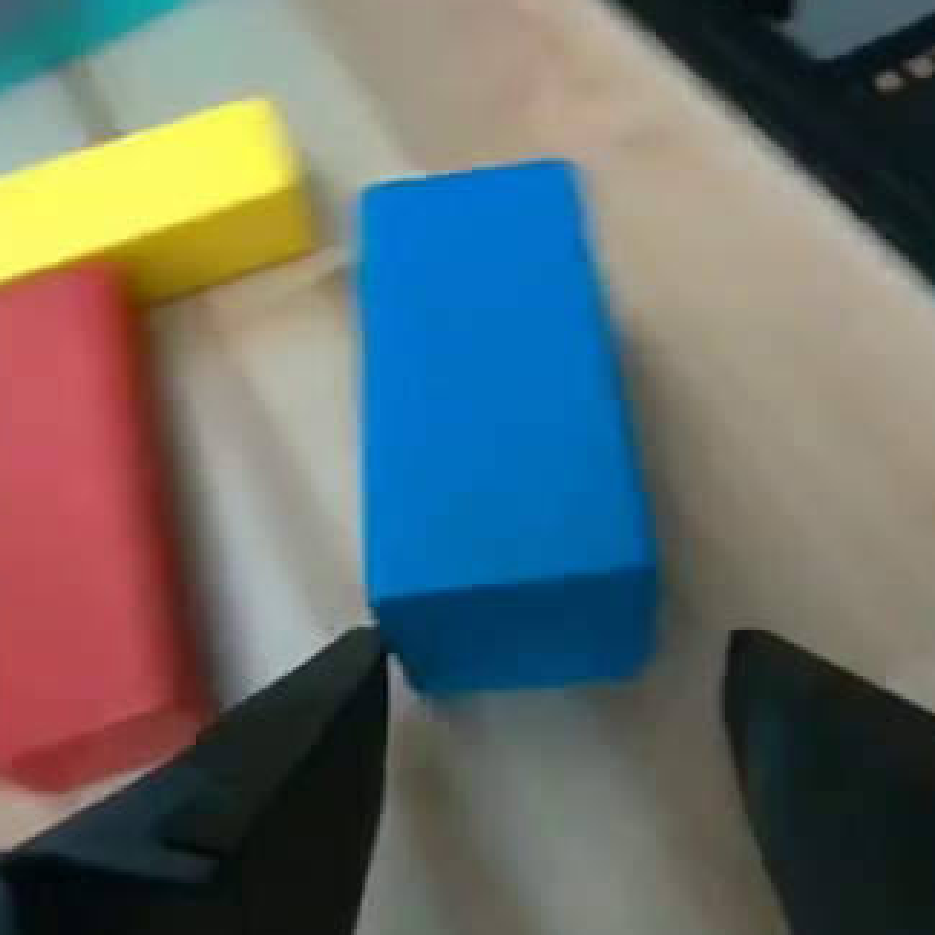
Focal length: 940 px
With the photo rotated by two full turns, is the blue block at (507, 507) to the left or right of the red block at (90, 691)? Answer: right
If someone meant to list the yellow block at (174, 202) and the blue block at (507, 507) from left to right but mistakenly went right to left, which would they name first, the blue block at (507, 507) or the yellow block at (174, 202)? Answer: the blue block
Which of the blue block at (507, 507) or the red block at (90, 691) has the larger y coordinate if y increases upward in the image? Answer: the blue block
